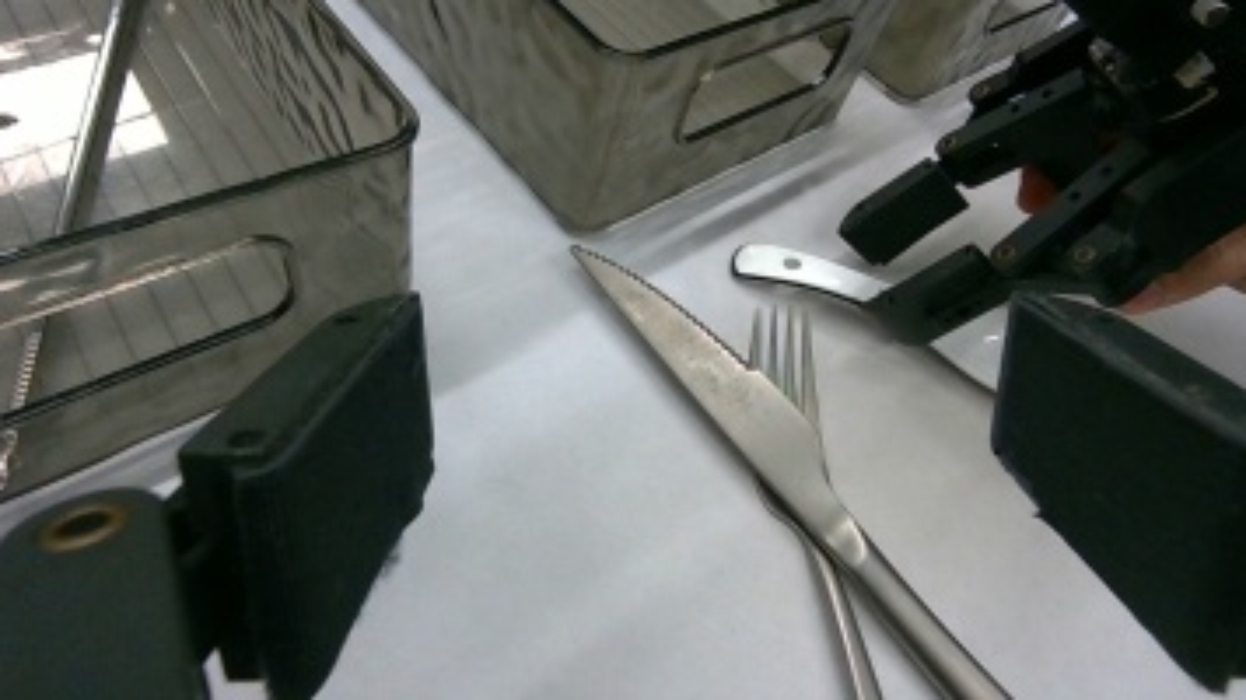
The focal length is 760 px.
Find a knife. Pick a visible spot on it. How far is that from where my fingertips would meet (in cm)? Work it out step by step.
Where the fingertips would meet: at (719, 331), depth ≈ 11.4 cm
Knife: at (764, 428), depth ≈ 22.4 cm
Ahead = object depth − fingertip depth = 22.4 − 11.4 = 11.0 cm
Right of the fingertips ≈ 2.3 cm
Down from the fingertips ≈ 3.6 cm
Distance = √(ahead² + right² + down²) = √(11.0² + 2.3² + 3.6²) = 11.8 cm
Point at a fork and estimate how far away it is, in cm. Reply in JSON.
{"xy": [771, 358], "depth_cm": 24.8}
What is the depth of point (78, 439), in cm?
17.1
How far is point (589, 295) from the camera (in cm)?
25.0
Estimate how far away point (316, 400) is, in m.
0.071
